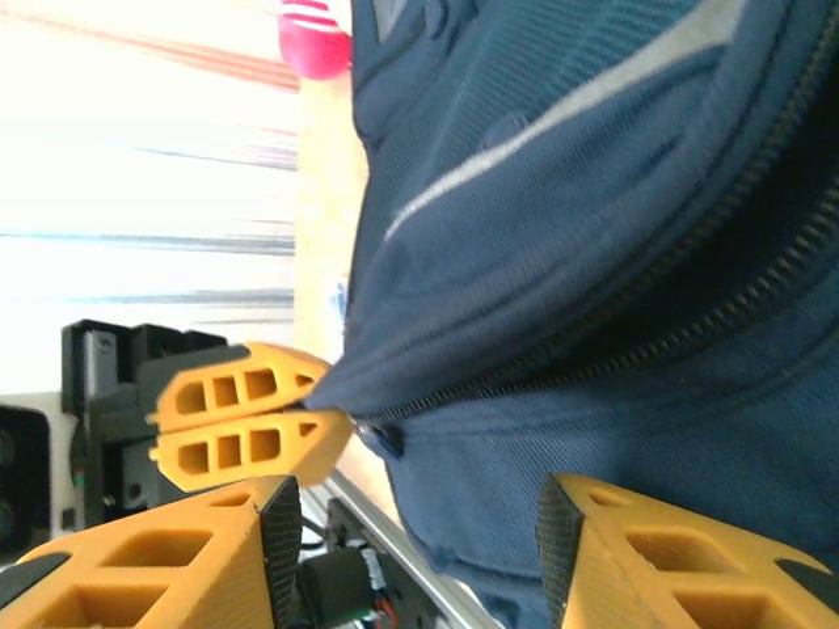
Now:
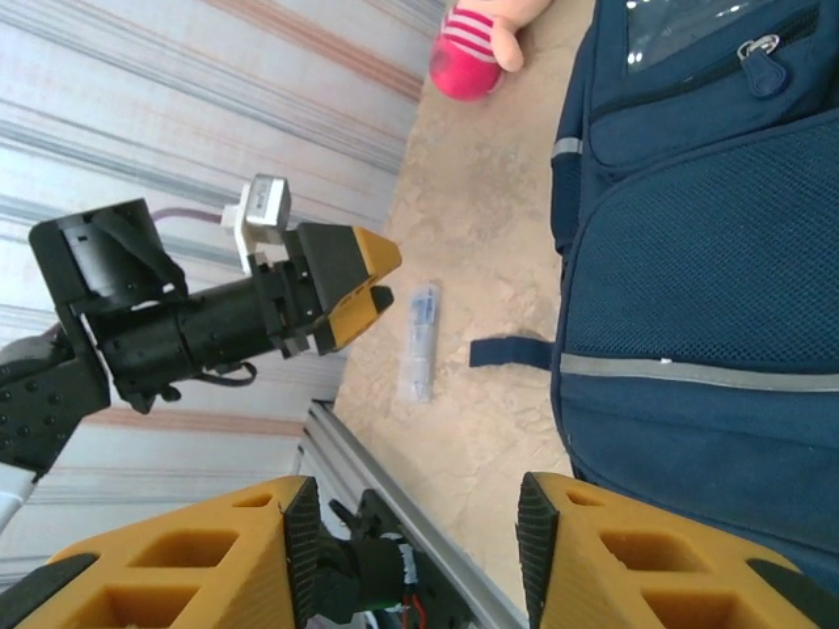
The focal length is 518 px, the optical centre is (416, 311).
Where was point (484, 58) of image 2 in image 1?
[328, 29]
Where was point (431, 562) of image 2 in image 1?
[396, 563]
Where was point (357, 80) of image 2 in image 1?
[232, 84]
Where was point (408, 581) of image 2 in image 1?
[376, 586]
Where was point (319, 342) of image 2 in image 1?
hidden
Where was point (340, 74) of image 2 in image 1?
[212, 81]
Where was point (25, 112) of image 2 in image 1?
out of view
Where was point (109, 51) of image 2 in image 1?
out of view
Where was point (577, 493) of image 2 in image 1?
on the gripper
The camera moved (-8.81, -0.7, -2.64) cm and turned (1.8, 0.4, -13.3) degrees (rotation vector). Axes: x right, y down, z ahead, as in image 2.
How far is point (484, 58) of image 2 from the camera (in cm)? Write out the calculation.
Same point in image 1: (328, 29)
Lens distortion: small
Corrected for the turn = (328, 29) rotated by (-1.8, -0.4, 13.3) degrees = (390, 37)
Shift in x = 390 - 484 = -94 px
Pixels from centre = 390 - 416 = -26 px
Depth = (focal length * move right - pixels from centre * move ahead) / shift = (518 * (-8.81) - (-26) * (-2.64)) / (-94) = (-4563.58 - 68.64) / (-94) = -4632.22 / (-94) = 49.3 cm
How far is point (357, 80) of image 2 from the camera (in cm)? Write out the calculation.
Same point in image 1: (232, 84)
Lens distortion: small
Corrected for the turn = (232, 84) rotated by (-1.8, -0.4, 13.3) degrees = (285, 67)
Shift in x = 285 - 357 = -72 px
Pixels from centre = 285 - 416 = -131 px
Depth = (focal length * move right - pixels from centre * move ahead) / shift = (518 * (-8.81) - (-131) * (-2.64)) / (-72) = (-4563.58 - 345.84) / (-72) = -4909.42 / (-72) = 68.2 cm
